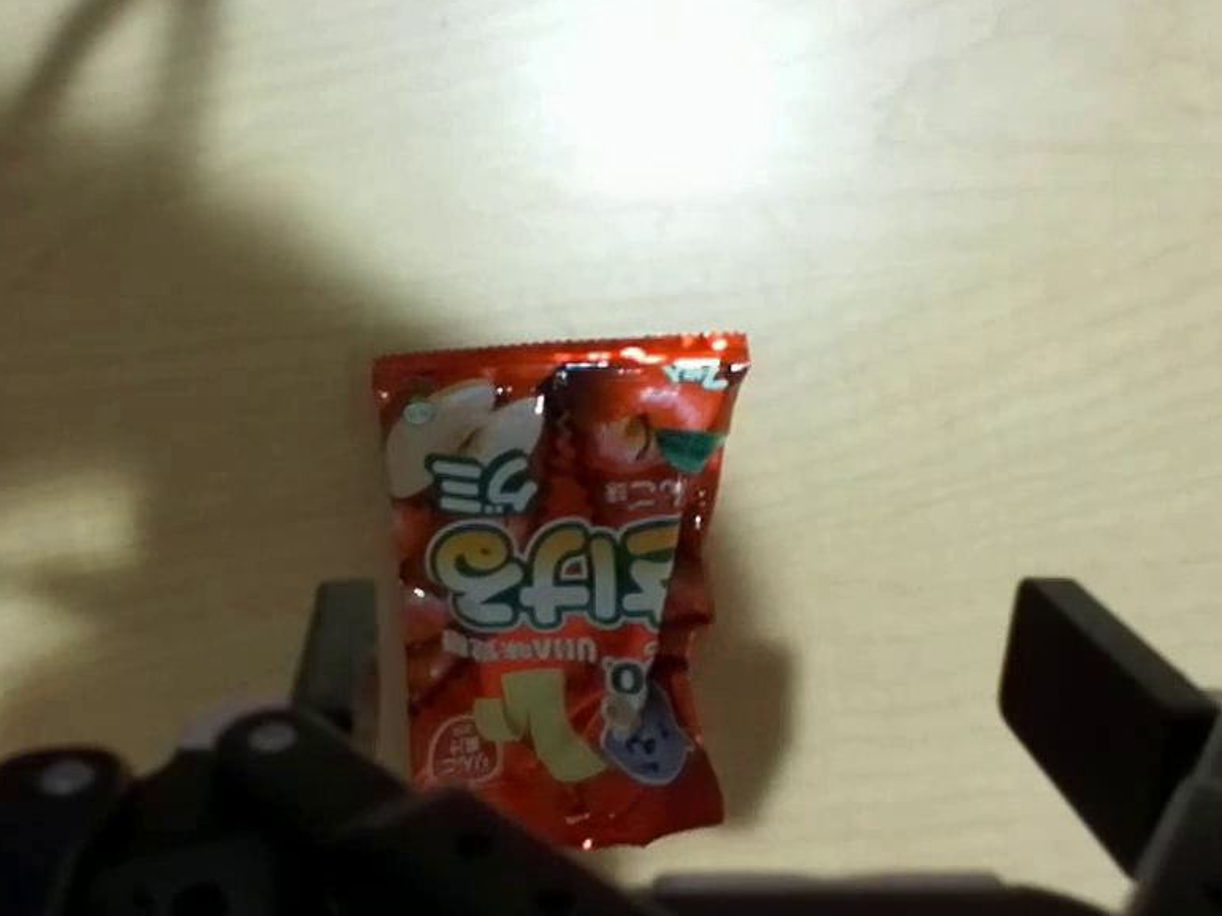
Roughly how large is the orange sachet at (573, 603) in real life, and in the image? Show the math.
Real span ≈ 15.1 cm
Edges: (558, 342), (589, 850)
Span in pixels = √((589 − 558)² + (850 − 342)²) = 509 px
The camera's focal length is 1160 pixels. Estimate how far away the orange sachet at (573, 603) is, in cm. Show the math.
Depth = focal length × real span / span in pixels = 1160 × 15.1 / 509 = 34.4 cm
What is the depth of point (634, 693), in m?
0.337
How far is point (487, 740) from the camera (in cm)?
34.5
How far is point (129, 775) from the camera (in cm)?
11.0
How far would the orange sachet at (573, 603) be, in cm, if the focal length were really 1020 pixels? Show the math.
Depth = focal length × real span / span in pixels = 1020 × 15.1 / 509 = 30.3 cm
